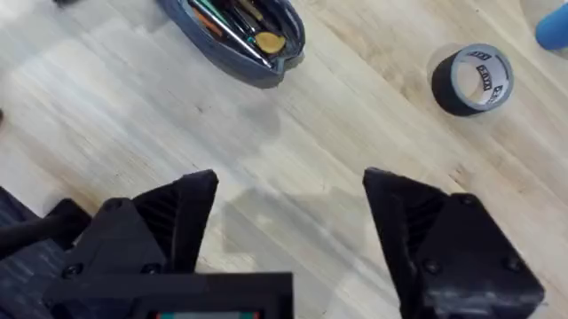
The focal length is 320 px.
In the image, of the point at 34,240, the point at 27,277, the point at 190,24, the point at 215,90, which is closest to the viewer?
the point at 34,240

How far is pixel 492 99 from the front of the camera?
0.462 meters

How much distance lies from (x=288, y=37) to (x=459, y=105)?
0.253 meters

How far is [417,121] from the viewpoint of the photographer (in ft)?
1.572

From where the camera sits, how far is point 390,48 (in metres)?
0.481

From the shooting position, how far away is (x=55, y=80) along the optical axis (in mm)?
426

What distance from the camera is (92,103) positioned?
429 millimetres

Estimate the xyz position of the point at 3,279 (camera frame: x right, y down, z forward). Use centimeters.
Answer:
(-99.4, 43.6, 113.2)

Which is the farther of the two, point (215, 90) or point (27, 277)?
point (27, 277)

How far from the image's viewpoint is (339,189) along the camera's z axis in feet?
1.511

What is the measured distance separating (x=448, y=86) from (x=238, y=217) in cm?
34.0

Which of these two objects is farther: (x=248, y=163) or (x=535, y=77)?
(x=535, y=77)

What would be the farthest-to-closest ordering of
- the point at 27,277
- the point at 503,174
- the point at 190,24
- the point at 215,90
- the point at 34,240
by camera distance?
the point at 27,277, the point at 503,174, the point at 215,90, the point at 190,24, the point at 34,240

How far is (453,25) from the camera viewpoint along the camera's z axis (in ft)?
1.624

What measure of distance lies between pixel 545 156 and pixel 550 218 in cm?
9.5

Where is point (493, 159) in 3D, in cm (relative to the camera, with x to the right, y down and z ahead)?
(31.1, 0.6, 49.0)

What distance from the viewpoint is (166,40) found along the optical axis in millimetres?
445

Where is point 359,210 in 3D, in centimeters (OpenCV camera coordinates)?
(10.2, 7.9, 46.2)

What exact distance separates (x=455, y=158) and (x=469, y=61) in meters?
0.147

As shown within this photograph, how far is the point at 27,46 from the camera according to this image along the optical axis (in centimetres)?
42.4

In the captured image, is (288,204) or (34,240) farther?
(288,204)

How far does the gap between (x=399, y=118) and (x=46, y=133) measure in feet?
1.580

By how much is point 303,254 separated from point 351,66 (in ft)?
0.916
